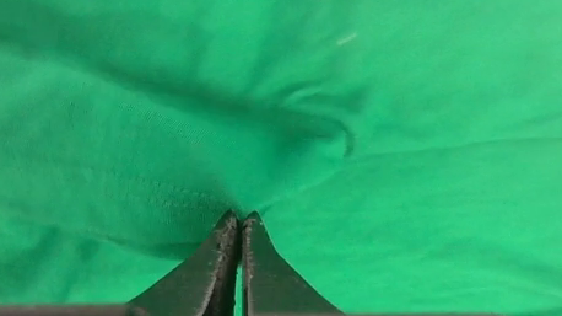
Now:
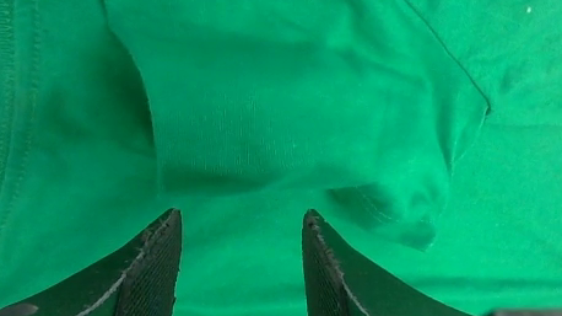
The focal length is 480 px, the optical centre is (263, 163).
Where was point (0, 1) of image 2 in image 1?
out of view
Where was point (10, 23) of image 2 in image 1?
out of view
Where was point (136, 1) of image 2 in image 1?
out of view
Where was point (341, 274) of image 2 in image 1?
on the gripper
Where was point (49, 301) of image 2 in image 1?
on the gripper
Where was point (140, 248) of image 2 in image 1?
on the gripper
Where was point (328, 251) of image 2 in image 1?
on the gripper
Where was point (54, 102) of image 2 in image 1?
out of view
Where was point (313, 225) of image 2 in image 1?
on the gripper
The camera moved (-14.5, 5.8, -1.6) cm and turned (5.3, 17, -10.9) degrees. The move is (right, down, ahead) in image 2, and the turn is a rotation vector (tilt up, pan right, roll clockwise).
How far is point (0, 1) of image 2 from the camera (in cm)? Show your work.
Match in image 1: out of view, so can't triangulate
Estimated depth: about 14.8 cm
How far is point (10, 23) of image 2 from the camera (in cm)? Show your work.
Match in image 1: out of view, so can't triangulate
Estimated depth: about 15.1 cm
